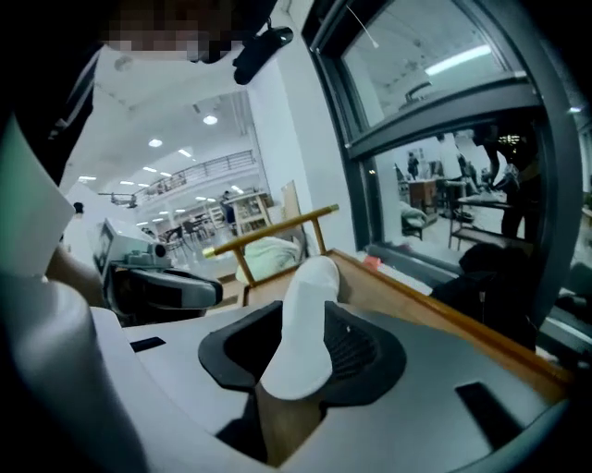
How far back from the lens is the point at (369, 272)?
27.4 cm.
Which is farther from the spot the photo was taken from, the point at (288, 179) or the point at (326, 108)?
The point at (288, 179).
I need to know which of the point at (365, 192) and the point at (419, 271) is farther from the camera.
The point at (365, 192).
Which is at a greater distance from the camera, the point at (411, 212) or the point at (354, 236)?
The point at (411, 212).
